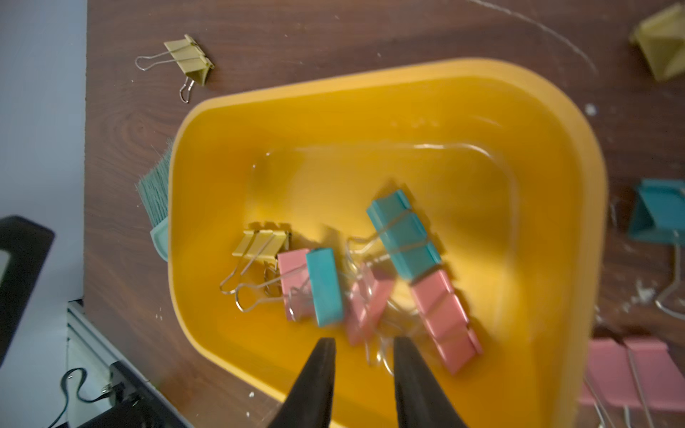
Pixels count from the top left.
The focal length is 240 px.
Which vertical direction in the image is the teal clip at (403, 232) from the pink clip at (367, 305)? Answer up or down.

up

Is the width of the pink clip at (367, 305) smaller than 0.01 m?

No.

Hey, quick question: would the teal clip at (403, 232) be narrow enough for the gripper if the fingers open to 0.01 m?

No.

